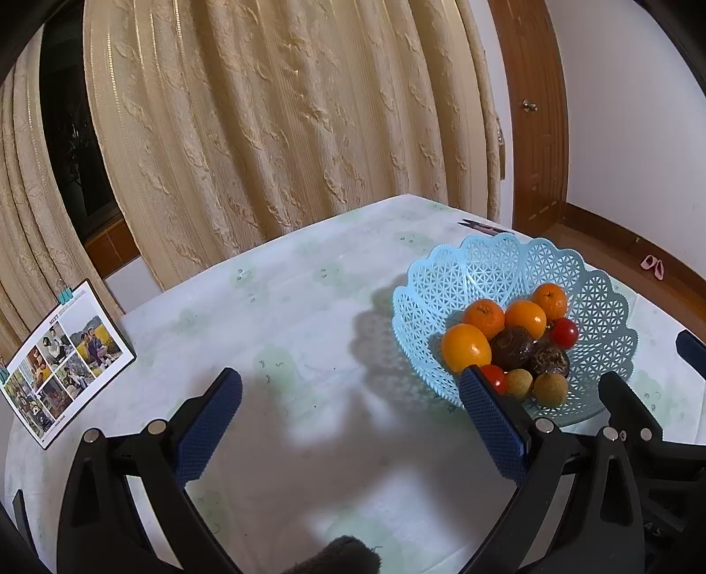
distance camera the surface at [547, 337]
7.3 inches.
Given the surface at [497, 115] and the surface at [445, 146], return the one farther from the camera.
The surface at [497, 115].
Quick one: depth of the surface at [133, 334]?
13.4 inches.
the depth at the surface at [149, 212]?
19.2 inches.
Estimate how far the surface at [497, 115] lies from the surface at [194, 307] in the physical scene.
54.0 inches.
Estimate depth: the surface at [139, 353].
12.2 inches.
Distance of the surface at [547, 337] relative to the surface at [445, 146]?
31.7 inches.
